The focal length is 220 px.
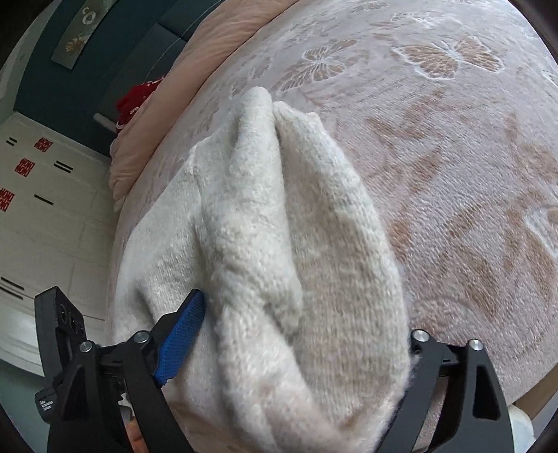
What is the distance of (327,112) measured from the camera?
0.156m

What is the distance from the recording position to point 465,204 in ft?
0.231

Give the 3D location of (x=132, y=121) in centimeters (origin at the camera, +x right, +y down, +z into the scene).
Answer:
(-82.0, -60.1, 93.3)

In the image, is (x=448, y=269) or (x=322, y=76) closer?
(x=448, y=269)

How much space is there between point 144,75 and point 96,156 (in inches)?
38.97

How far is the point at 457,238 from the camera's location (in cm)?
6.9

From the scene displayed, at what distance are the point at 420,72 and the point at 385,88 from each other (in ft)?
0.113

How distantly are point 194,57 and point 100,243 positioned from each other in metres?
1.392

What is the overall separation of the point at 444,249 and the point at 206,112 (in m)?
0.491

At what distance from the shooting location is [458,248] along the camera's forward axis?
0.222 ft

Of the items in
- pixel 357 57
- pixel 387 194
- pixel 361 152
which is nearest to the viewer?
pixel 387 194

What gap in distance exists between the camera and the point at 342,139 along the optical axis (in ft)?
0.439

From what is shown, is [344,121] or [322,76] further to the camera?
[322,76]

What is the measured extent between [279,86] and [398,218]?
24.0 centimetres

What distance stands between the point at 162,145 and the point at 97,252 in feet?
3.581

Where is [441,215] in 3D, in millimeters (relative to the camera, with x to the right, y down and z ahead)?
(72, -6, 77)

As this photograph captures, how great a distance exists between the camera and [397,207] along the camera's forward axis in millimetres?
94

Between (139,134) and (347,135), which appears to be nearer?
(347,135)

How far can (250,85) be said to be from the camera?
1.044ft

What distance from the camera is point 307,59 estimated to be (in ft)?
0.764

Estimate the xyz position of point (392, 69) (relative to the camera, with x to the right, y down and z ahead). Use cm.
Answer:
(9.2, -13.0, 12.7)

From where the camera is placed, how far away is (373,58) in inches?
5.79

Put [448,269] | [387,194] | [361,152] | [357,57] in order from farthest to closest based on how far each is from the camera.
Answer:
[357,57] > [361,152] > [387,194] > [448,269]
